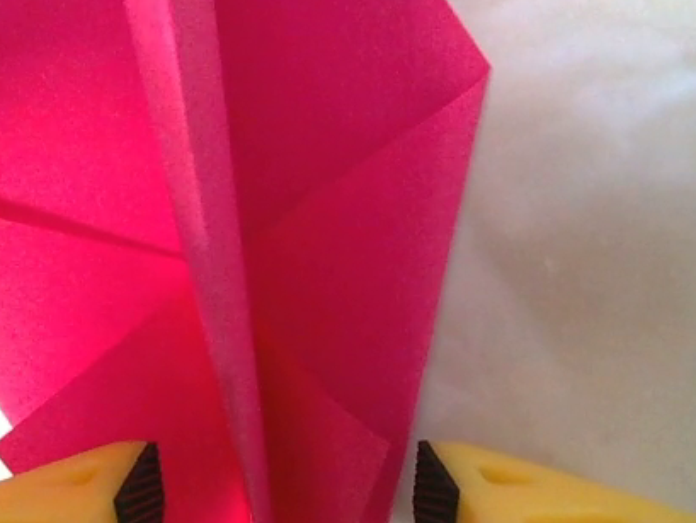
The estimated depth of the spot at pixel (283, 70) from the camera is 9.4 cm.
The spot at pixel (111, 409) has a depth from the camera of 10.5 cm.
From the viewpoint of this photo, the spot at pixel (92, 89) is 10.1 cm away.
